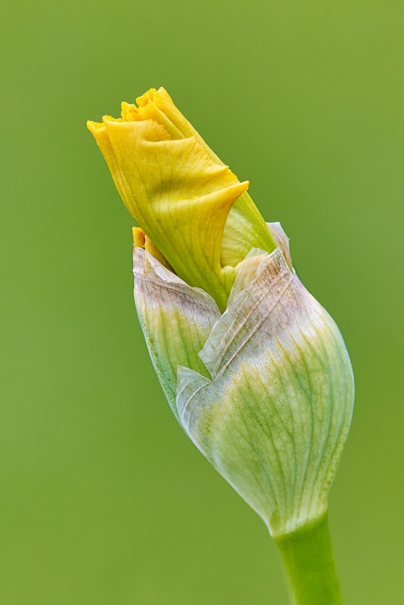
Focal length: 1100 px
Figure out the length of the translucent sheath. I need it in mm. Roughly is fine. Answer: 48 mm
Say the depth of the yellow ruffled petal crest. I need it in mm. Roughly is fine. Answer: 155 mm
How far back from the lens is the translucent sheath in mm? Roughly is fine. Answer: 161 mm
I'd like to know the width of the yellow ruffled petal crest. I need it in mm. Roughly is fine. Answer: 14 mm
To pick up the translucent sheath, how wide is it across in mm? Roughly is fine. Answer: 27 mm
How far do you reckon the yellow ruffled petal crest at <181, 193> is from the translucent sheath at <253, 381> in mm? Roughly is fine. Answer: 30 mm
